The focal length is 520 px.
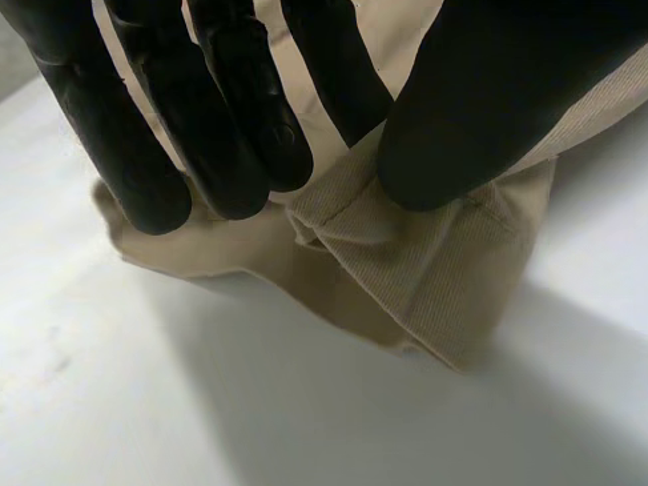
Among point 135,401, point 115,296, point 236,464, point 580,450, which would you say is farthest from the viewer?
point 115,296

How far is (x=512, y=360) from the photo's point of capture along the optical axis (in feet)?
0.406

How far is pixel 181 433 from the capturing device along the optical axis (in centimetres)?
14.7

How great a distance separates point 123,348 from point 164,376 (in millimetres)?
28

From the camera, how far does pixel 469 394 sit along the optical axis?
122 mm

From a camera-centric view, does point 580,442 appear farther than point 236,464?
No

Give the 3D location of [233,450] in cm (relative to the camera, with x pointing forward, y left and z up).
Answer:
(13.7, 2.4, -5.4)

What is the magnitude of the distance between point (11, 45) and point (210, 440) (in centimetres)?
67.5

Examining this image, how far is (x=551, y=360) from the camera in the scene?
120mm

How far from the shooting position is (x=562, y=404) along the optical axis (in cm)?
11.3

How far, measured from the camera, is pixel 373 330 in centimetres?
14.4

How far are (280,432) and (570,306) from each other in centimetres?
7.8

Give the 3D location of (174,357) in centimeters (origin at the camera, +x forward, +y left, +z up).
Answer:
(17.0, 4.9, -3.8)

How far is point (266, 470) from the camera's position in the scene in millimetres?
129

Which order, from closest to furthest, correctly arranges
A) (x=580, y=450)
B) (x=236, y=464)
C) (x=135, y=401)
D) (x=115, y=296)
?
(x=580, y=450) → (x=236, y=464) → (x=135, y=401) → (x=115, y=296)

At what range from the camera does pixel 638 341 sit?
0.382ft

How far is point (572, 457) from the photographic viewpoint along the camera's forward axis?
10.6 cm

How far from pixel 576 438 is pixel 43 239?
268 millimetres

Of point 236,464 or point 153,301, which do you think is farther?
point 153,301

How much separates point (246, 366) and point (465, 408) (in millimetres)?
64

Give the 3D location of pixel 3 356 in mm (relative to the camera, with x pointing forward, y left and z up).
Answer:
(212, 135, -48)

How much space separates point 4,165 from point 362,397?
1.328 ft

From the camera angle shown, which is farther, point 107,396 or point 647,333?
point 107,396
